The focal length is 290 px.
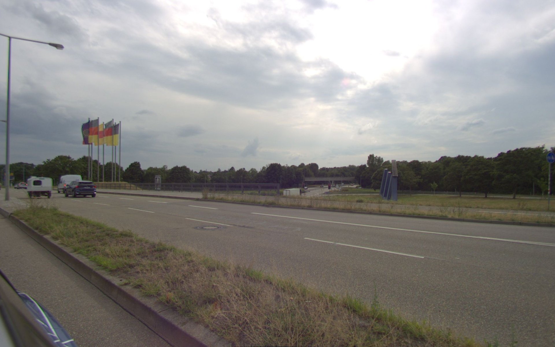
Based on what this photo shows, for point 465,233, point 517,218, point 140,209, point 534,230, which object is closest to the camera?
point 465,233

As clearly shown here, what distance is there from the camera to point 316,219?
1273 centimetres

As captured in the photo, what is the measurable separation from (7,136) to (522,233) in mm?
26469

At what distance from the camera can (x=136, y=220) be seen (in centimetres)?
1140

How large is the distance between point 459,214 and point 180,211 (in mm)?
14054

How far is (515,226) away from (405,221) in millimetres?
4070

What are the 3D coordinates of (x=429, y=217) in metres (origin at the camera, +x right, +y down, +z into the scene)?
(7.33, 2.04, 13.49)

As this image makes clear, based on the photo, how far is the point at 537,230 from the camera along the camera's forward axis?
1038cm

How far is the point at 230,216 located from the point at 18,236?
7595 mm

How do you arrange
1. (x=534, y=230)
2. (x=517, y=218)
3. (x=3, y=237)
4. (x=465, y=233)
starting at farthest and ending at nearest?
(x=517, y=218), (x=534, y=230), (x=465, y=233), (x=3, y=237)

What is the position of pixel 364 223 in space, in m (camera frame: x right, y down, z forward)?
(3.54, 1.94, 11.20)

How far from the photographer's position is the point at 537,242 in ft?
24.9

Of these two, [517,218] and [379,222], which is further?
[517,218]

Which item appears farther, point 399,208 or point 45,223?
point 399,208

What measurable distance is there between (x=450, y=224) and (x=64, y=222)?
1348cm

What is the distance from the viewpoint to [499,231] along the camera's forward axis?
9.82 meters

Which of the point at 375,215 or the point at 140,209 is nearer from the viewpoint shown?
the point at 375,215

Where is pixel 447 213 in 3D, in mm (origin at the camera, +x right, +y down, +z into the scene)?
(8389, 1929, 13902)

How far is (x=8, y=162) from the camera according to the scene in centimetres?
1805

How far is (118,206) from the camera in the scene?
1817 centimetres

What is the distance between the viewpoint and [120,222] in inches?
414

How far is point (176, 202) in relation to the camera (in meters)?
23.4

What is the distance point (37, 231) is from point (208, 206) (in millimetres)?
12126
